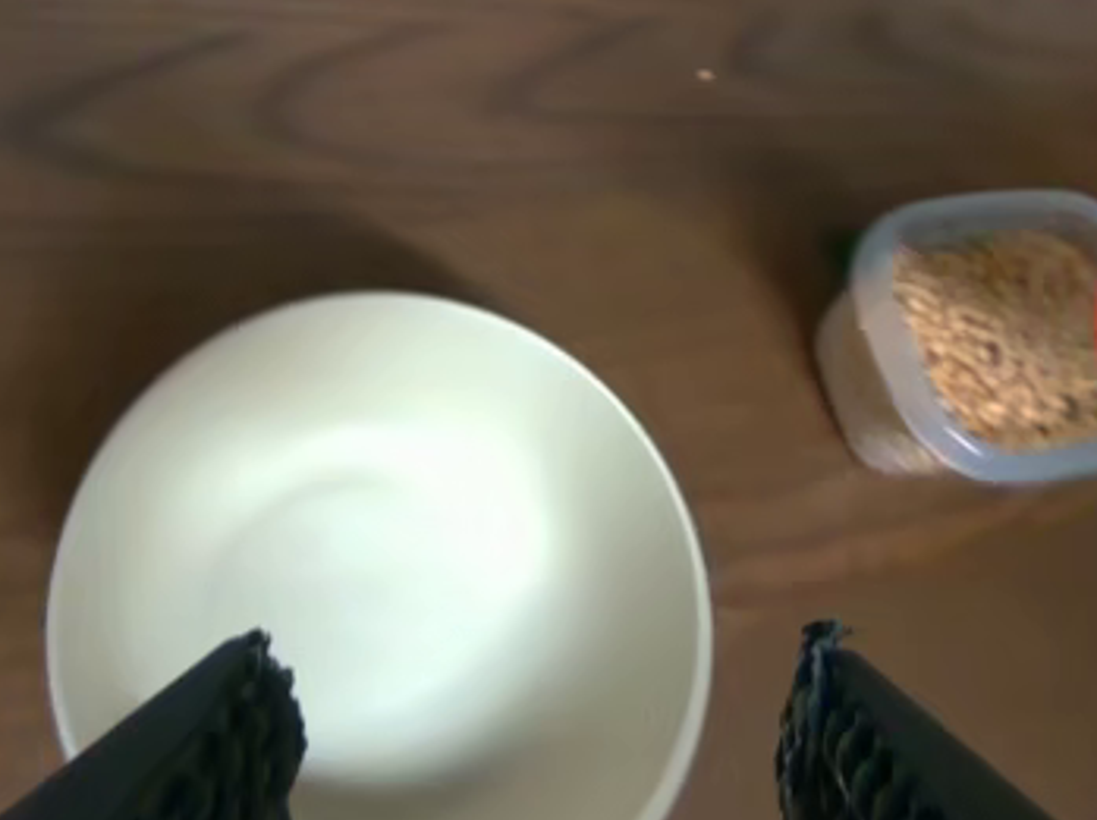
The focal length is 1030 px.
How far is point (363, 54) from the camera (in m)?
0.437
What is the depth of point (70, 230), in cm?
36.4
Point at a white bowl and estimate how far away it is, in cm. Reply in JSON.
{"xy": [375, 485], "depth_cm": 32.6}
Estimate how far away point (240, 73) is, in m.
0.413
